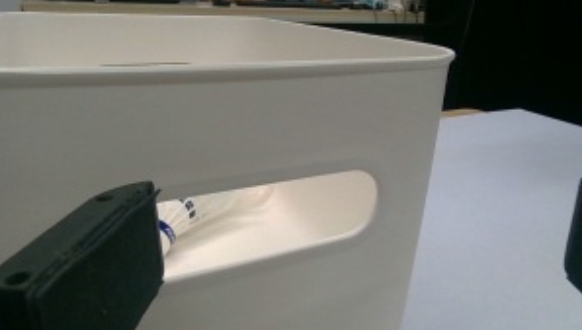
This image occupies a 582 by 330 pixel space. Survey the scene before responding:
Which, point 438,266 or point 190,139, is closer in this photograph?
point 190,139

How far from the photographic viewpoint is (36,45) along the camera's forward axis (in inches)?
11.98

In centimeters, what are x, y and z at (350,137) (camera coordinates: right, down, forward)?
(2.0, -0.9, 14.2)

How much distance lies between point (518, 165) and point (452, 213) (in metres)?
0.166

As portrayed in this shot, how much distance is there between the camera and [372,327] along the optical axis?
0.188m

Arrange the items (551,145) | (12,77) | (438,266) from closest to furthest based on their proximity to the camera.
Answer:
(12,77), (438,266), (551,145)

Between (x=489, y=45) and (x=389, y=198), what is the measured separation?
4.625 ft

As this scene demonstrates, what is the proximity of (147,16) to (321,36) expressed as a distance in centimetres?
15.0

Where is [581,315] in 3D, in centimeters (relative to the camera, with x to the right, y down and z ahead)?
(17.1, 8.8, 23.6)

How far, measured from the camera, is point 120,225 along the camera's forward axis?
7.3cm

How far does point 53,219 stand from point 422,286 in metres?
0.218

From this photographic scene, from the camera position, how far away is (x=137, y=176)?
0.115m

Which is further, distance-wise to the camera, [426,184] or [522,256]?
[522,256]

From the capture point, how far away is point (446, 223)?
0.337 m

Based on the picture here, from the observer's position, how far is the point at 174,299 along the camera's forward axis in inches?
5.26

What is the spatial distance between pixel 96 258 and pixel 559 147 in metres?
0.588

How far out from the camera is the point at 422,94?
0.151 metres

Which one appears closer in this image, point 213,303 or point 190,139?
point 190,139

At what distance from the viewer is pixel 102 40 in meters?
0.325

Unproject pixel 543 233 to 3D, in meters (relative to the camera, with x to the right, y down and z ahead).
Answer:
(0.202, 0.055, 0.324)

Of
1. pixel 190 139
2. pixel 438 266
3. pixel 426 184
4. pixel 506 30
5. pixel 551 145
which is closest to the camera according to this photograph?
pixel 190 139

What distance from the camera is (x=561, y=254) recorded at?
0.293 metres

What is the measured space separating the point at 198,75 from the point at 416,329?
18.7 cm
